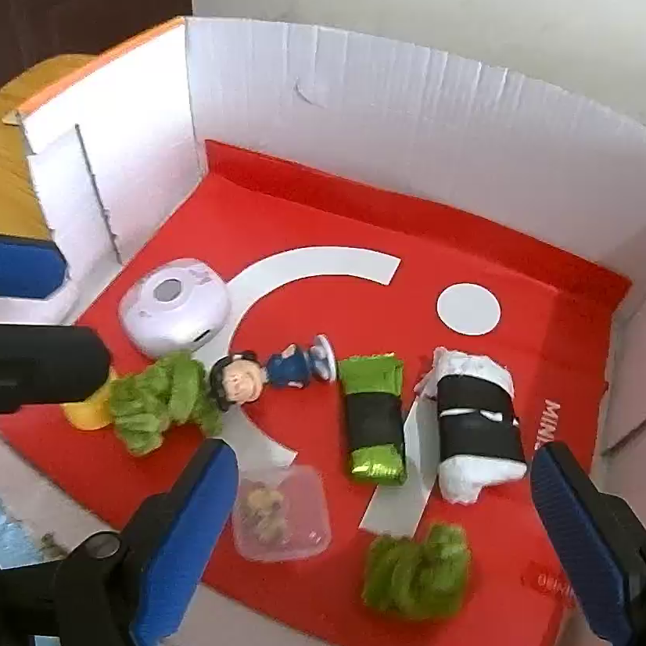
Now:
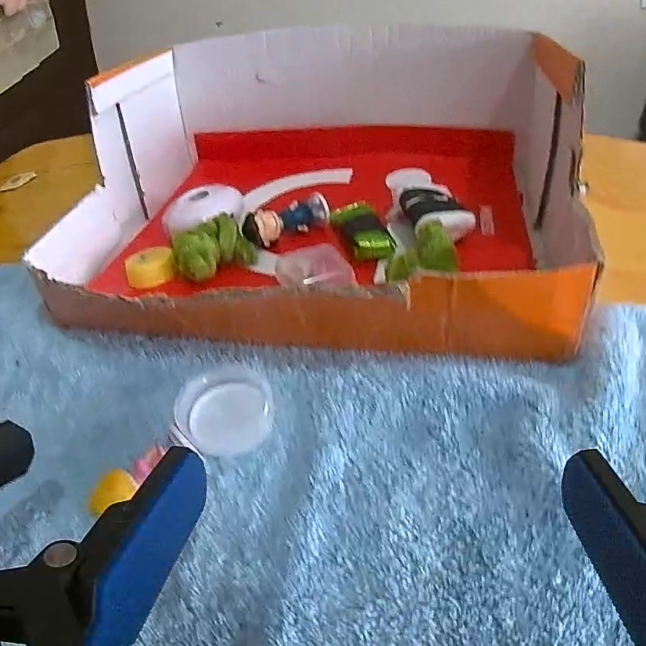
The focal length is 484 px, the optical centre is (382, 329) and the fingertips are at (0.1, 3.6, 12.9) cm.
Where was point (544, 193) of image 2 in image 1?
[636, 431]
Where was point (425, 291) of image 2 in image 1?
out of view
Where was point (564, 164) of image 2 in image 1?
out of view
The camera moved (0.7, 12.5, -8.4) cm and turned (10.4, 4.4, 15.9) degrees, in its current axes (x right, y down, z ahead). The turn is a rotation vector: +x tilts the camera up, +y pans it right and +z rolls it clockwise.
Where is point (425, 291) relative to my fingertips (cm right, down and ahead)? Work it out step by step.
In image 1: out of view, so can't triangulate
Depth ≈ 16.7 cm
Right of the camera = (x − centre x) × depth / focal length = (425 − 382) × 16.7 / 484 = 1.5 cm
Down from the camera = (y − centre y) × depth / focal length = (291 − 329) × 16.7 / 484 = -1.3 cm
From the fingertips = (right, down, depth) − fingertips = (1.5, -1.3, 16.7) − (0.1, 3.6, 12.9) = (1.4, -4.9, 3.8) cm
Between the fingers? no
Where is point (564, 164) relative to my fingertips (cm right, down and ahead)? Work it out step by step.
In image 1: out of view, so can't triangulate
Depth ≈ 22.6 cm
Right of the camera ≈ 9.3 cm
Down from the camera ≈ -8.5 cm
From the fingertips = (right, down, depth) − fingertips = (9.3, -8.5, 22.6) − (0.1, 3.6, 12.9) = (9.2, -12.1, 9.7) cm
Between the fingers? no
